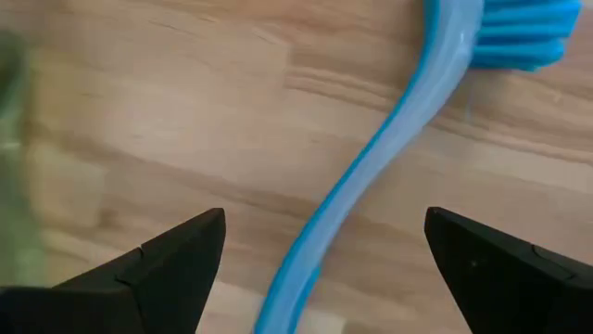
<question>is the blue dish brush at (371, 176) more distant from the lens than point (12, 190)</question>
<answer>no</answer>
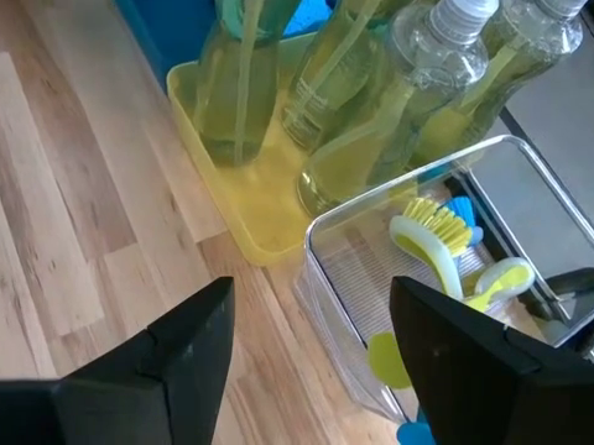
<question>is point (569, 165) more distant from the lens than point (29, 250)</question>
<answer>yes</answer>
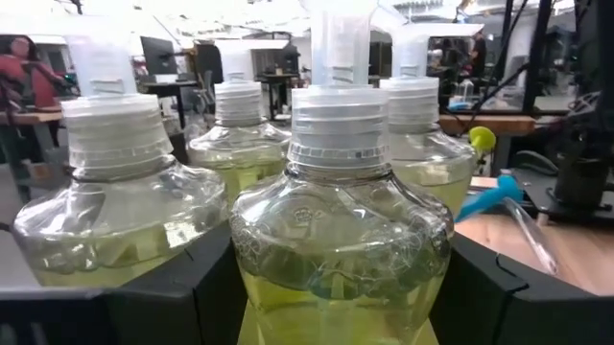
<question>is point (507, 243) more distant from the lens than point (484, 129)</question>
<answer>yes</answer>
